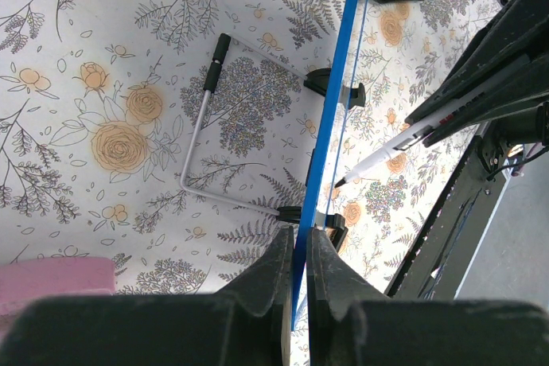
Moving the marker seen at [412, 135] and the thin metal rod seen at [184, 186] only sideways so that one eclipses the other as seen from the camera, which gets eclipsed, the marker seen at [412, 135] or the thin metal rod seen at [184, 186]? The thin metal rod
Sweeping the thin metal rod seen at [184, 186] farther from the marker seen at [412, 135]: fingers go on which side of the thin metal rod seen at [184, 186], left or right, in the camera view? Right
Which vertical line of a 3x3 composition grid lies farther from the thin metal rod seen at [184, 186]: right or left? Right
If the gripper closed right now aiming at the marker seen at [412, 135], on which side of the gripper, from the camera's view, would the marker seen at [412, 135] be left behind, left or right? Right
